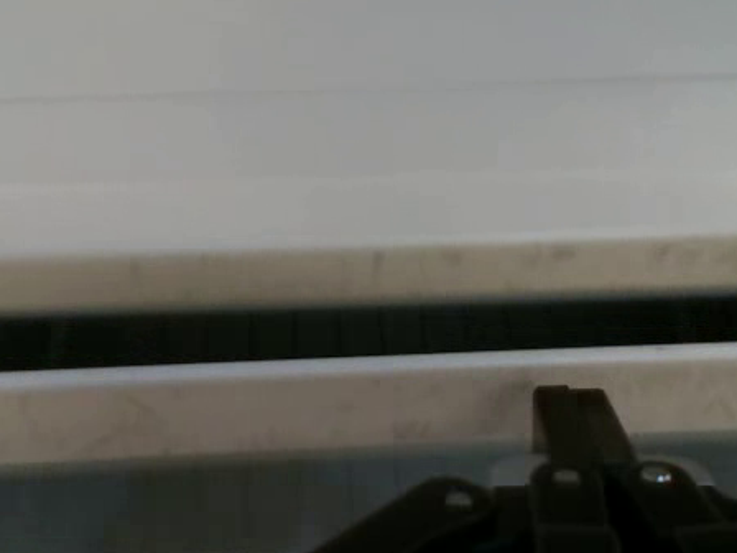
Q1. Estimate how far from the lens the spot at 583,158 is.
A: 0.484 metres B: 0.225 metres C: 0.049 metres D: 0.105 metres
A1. B

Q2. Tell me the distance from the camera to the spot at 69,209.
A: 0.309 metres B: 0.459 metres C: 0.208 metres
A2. C

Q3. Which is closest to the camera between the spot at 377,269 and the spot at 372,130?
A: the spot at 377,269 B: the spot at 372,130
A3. A

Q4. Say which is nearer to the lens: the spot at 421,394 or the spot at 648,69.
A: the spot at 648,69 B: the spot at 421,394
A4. B

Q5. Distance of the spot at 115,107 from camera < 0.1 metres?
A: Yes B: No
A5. B

